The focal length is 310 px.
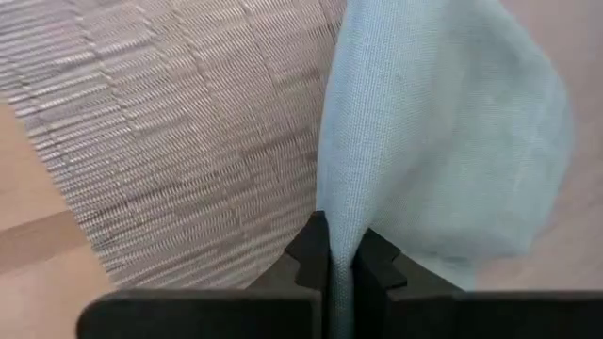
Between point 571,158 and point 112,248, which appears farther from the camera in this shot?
point 571,158

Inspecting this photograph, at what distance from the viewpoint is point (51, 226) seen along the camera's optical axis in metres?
0.108

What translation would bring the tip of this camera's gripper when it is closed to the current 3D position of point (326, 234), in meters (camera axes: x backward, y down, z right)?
(0.024, -0.002, -0.004)

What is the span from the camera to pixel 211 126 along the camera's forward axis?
11.9 centimetres

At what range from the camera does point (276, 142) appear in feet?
0.415

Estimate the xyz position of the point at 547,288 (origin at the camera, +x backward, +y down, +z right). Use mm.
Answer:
(-179, 69, 144)

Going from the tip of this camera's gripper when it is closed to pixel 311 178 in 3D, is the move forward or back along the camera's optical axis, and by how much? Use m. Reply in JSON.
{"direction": "forward", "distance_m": 0.022}

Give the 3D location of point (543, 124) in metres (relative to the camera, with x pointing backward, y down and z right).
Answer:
(-0.155, -0.025, 0.123)

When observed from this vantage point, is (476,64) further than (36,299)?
Yes

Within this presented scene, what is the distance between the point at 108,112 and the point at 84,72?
1.5 cm

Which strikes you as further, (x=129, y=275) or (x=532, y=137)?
(x=532, y=137)

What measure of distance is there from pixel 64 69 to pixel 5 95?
2.0 cm

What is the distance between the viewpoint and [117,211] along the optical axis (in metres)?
0.114

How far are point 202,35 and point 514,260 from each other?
195 mm

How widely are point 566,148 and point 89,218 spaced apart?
0.757 ft

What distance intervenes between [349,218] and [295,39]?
7.8cm

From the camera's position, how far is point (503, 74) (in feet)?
0.475

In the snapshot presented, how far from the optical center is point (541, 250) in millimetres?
175

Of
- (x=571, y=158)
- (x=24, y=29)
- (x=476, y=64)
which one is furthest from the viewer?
(x=571, y=158)

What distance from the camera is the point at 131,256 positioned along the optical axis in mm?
116

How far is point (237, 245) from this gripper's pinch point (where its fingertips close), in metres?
0.043

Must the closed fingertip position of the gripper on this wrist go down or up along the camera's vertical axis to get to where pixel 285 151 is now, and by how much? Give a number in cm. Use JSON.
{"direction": "up", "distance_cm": 2.8}

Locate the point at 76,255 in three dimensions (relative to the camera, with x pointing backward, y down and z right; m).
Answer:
(-0.112, 0.031, -0.084)

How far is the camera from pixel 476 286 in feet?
0.523

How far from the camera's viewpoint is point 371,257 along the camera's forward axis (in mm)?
71

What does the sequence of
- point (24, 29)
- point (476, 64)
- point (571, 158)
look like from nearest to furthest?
1. point (24, 29)
2. point (476, 64)
3. point (571, 158)

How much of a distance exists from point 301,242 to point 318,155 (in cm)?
4.1
